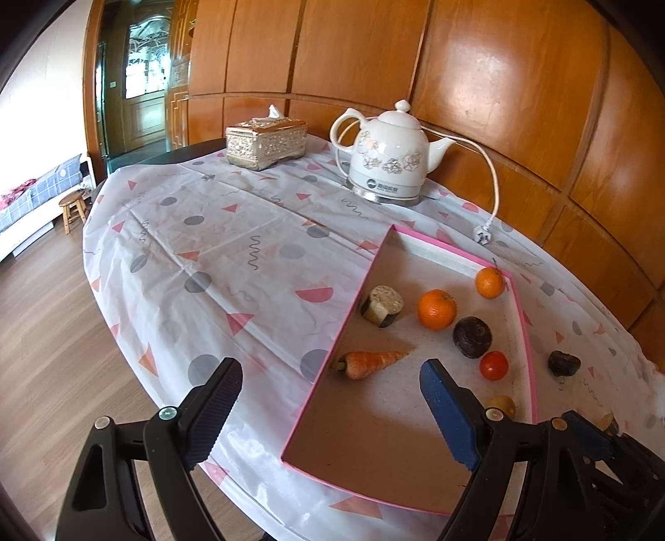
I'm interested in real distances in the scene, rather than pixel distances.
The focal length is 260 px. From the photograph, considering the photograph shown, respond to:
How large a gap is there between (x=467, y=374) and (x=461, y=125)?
48.8cm

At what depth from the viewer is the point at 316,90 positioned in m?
0.55

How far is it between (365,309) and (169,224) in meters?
0.30

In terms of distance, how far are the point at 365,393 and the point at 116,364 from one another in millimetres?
256

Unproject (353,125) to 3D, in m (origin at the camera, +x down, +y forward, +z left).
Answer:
(-0.395, 0.522, -0.056)

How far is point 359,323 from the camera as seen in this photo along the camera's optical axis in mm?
232

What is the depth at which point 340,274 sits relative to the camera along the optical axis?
0.28 m

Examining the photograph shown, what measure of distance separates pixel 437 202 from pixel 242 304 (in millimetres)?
455

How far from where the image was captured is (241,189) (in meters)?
0.42

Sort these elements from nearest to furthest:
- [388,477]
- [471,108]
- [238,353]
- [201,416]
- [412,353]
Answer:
[201,416]
[388,477]
[238,353]
[412,353]
[471,108]

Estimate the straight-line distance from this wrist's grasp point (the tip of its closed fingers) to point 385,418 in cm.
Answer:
8.3

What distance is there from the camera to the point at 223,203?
375 millimetres

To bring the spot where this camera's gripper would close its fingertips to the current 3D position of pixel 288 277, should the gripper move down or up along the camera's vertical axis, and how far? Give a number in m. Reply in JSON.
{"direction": "up", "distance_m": 0.048}

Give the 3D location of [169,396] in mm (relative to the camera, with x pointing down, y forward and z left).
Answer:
(92, 175, 138)

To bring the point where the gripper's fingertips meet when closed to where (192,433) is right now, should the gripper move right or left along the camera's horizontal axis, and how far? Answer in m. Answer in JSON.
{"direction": "left", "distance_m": 0.042}

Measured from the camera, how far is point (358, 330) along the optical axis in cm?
22.6

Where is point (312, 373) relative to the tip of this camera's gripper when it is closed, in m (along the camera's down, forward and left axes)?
(0.030, 0.061, 0.013)

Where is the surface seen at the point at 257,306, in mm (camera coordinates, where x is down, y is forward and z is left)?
(15, 233, 68)

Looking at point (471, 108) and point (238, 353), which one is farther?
point (471, 108)

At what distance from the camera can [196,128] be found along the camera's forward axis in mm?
954

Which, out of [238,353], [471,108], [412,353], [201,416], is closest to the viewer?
[201,416]

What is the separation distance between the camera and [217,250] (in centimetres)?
28.5

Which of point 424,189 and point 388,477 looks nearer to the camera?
point 388,477

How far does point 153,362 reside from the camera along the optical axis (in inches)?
7.49

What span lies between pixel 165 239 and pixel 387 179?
0.37 meters

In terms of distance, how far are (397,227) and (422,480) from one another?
28.7 cm

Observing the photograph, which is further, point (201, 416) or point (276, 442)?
point (276, 442)
